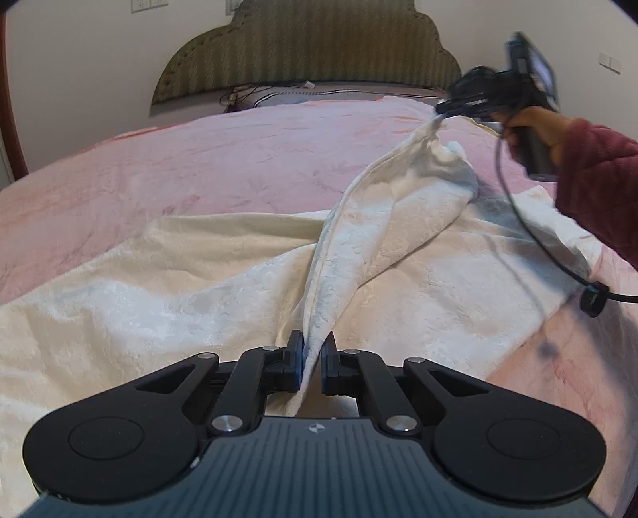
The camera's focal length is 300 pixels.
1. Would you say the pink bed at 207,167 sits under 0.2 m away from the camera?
nope
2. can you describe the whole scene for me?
a bed with a pink cover and a curved, striped headboard stands against a pale wall. a cream cloth is spread over it, pinched by the black gripper in front and by another black device held by someone in a dark red quilted sleeve. a black cable hangs from that device.
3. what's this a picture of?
a gripper and a second handheld black device are holding up a cream-coloured cloth over a bed with a pink cover.
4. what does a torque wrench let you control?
it lets you control how tightly a bolt or nut is turned.
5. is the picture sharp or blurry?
mostly sharp
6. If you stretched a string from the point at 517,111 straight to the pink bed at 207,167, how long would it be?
0.401 m
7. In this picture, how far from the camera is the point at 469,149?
0.515 m
